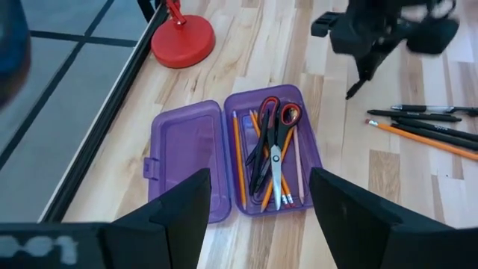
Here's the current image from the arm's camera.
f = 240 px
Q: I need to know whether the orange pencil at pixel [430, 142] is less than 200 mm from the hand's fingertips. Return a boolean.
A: false
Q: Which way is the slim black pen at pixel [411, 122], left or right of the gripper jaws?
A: right
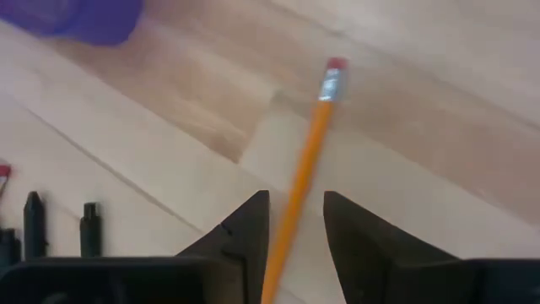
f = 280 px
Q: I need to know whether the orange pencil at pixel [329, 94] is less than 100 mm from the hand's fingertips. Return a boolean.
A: true
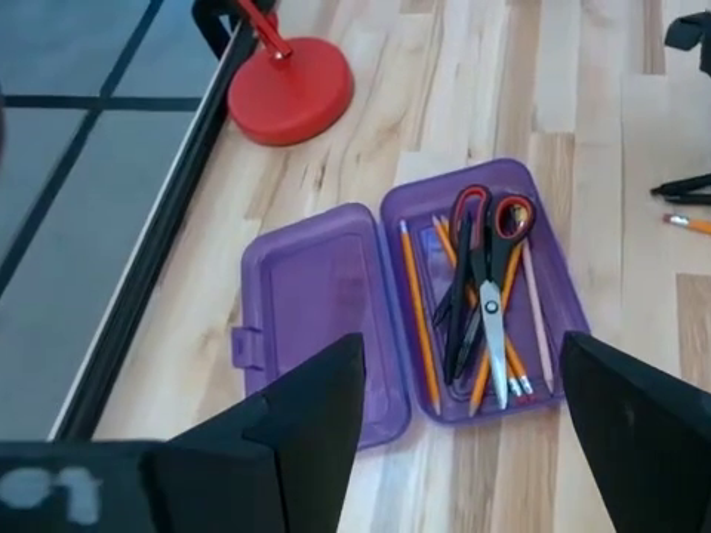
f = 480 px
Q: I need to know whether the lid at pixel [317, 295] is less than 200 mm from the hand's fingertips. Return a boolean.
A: false
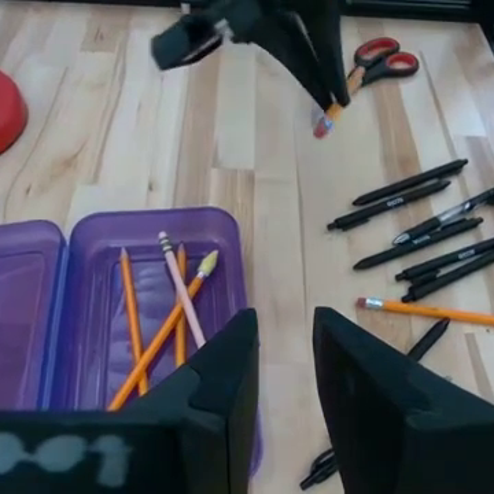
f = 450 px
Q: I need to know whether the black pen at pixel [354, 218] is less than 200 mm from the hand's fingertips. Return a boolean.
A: false
